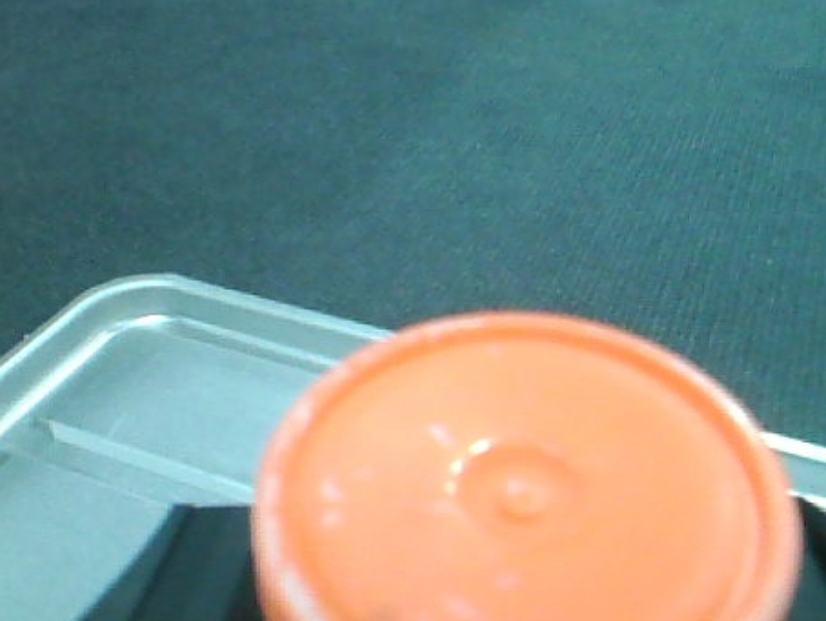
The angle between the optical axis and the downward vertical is 52°.
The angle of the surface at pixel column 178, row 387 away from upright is 89°.
